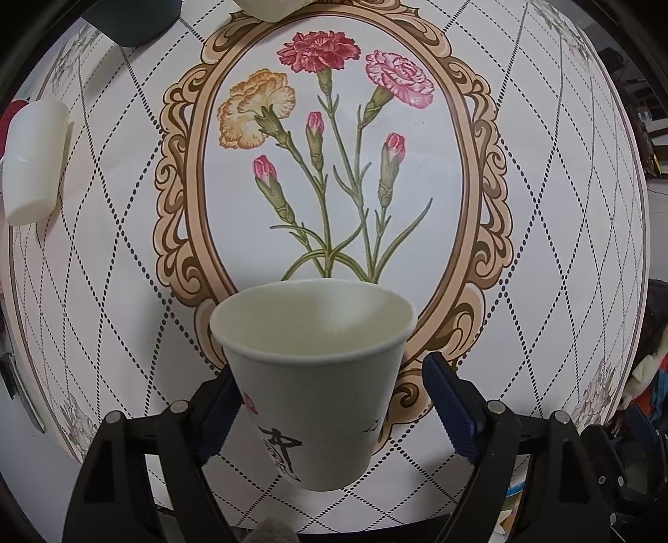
Estimate, in the real 3D scene, the distance from the spot at pixel 218,263 to the spot at pixel 548,272. [inches] -> 9.0 inches
Which object, the spot at pixel 436,454 or the spot at pixel 309,133, has more distance to the camera? -> the spot at pixel 436,454
What's the z-distance of the spot at pixel 548,272 from the camera in inches? -> 5.7 inches
